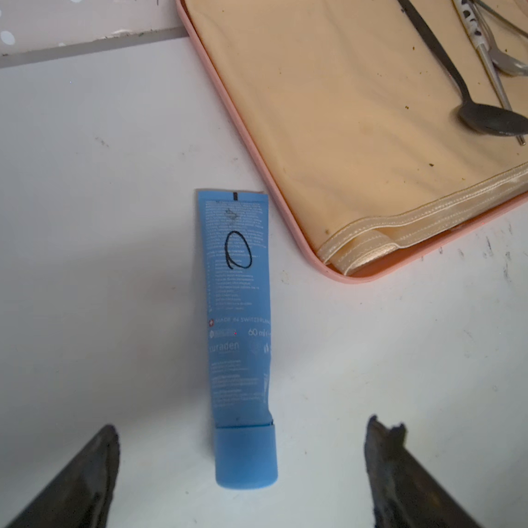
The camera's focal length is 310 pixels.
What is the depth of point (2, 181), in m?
0.184
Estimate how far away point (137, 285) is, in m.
0.177
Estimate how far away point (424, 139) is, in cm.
24.3
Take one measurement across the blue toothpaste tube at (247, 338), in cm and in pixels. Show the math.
Real size ≈ 3.2 cm
Endpoints: (207, 340), (270, 338)
Apparent size = √((270 − 207)² + (340 − 338)²) = 63 px
